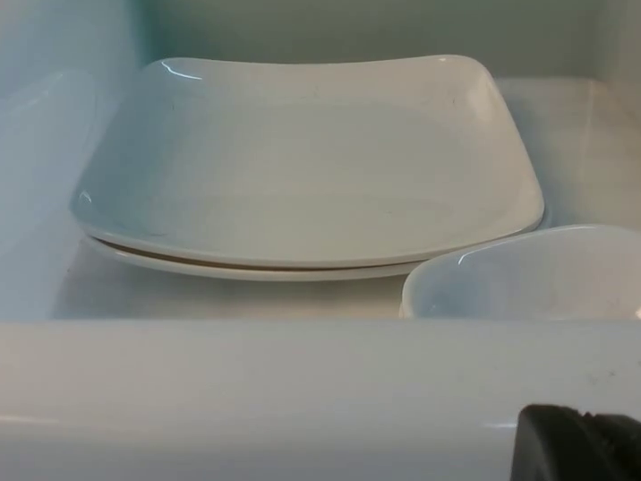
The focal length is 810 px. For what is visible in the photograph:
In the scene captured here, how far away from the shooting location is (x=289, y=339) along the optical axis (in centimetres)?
13.4

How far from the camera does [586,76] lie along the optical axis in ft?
1.959

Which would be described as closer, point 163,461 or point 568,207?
point 163,461

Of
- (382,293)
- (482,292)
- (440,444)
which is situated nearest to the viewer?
(440,444)

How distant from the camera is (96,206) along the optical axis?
1.352 feet

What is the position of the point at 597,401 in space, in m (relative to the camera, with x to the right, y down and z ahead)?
(0.042, 0.025, 0.125)

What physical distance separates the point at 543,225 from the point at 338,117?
0.157 metres

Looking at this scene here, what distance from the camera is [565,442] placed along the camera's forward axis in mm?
101

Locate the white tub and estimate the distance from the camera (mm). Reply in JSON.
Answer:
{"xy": [151, 389], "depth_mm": 126}

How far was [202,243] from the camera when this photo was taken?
40.9 cm

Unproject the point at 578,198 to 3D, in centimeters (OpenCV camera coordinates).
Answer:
(14.4, -2.3, 46.1)

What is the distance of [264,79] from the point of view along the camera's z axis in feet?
1.820

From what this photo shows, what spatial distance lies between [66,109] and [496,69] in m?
0.322

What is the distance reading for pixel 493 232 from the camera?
15.42 inches

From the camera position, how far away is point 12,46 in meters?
0.359

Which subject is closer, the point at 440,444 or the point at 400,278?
the point at 440,444

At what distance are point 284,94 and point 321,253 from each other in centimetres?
18.0

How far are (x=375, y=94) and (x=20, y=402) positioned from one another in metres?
0.441
